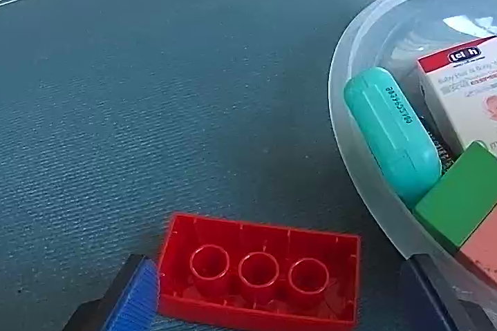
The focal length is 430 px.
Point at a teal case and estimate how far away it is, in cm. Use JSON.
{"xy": [399, 143], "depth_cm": 11.5}
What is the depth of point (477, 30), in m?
0.225
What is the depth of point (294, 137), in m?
0.198
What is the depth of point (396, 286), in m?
0.145
